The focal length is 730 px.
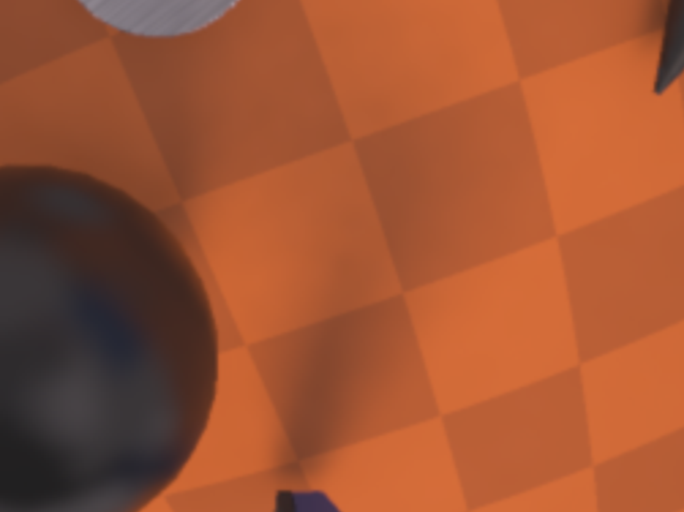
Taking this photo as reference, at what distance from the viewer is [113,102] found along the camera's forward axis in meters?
0.080

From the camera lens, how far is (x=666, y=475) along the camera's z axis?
0.116 meters

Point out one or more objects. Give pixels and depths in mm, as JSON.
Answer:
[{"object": "ball", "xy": [28, 355], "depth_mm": 52}]

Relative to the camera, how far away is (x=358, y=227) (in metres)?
0.090

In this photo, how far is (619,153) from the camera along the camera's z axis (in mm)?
90
